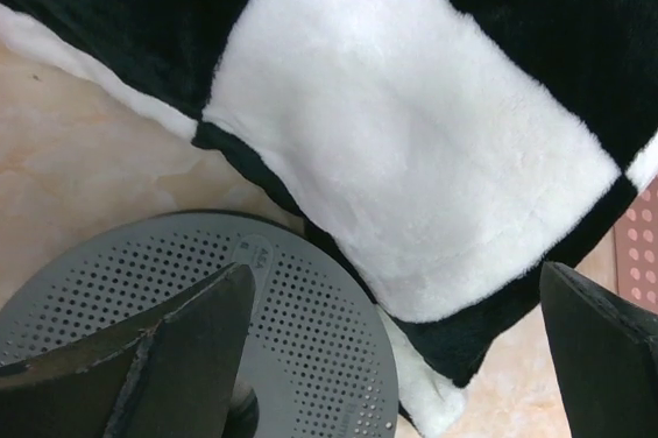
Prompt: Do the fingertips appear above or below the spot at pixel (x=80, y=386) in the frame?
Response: above

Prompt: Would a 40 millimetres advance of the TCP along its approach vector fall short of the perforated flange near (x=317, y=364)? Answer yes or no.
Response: no

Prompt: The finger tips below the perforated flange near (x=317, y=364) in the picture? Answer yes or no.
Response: no

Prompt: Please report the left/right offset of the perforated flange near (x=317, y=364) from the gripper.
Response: left: 40 millimetres

